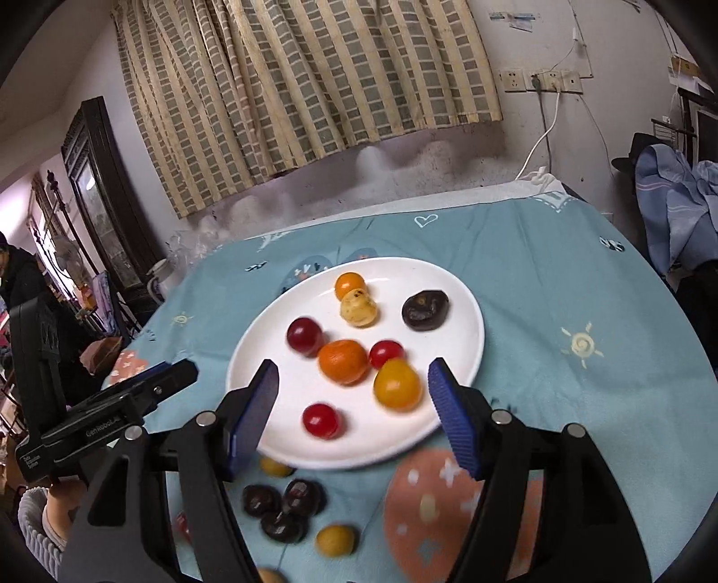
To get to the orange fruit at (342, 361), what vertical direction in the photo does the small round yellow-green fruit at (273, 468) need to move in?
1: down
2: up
2
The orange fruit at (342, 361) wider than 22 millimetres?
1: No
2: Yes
2
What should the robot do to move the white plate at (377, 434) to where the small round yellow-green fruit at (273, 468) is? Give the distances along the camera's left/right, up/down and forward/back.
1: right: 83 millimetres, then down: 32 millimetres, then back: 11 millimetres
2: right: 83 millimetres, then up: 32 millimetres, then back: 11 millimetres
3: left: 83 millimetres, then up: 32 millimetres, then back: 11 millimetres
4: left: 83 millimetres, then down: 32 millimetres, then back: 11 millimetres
4
